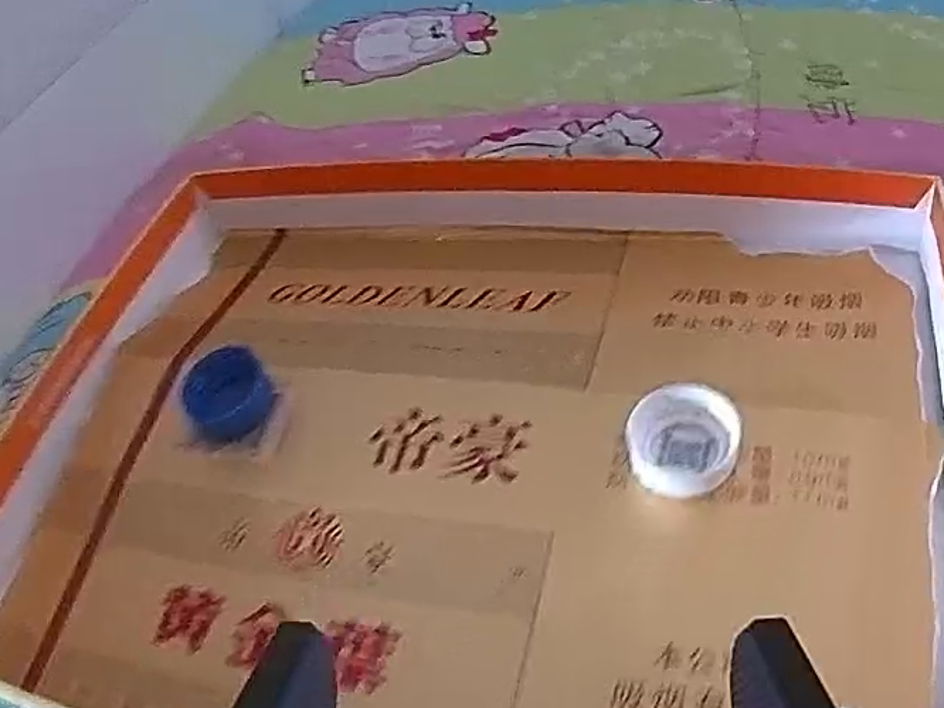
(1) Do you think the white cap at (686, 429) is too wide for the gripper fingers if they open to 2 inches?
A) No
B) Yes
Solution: A
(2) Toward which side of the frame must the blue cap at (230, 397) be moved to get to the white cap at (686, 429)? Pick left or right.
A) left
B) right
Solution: B
